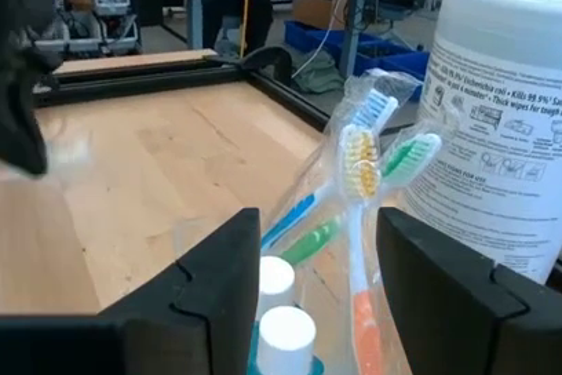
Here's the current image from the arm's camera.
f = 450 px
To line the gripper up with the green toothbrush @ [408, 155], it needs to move 4.6 cm right.
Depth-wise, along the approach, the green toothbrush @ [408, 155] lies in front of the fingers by 8.0 cm.
